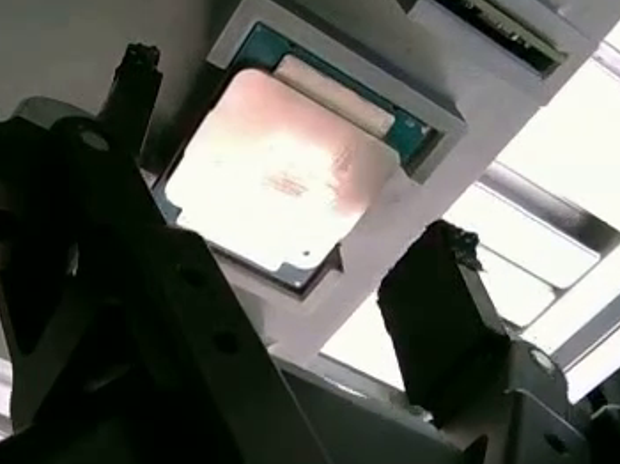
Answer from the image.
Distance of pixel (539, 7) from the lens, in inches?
5.2 inches
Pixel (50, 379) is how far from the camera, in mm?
97 millimeters
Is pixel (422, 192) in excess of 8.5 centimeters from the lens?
Yep
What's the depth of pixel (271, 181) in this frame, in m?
0.159 meters
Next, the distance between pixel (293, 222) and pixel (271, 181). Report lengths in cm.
1.2 centimeters
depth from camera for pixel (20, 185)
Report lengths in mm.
96 millimeters
